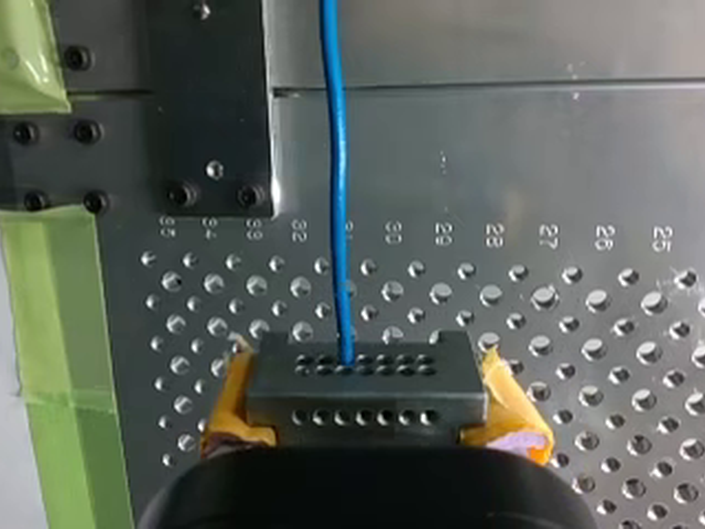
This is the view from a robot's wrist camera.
**Tell me the distance between the spot at pixel <186, 199> and the spot at pixel <457, 274>. Answer in centimetres. Tell me briefly.**
They're about 11.5 cm apart.

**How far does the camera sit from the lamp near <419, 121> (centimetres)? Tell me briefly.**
I don't see the lamp anywhere in the frame.

**how far away is the black plate near <214, 100> from the camera in this shot
Answer in centimetres. Tell me briefly.**
Roughly 26.6 cm.

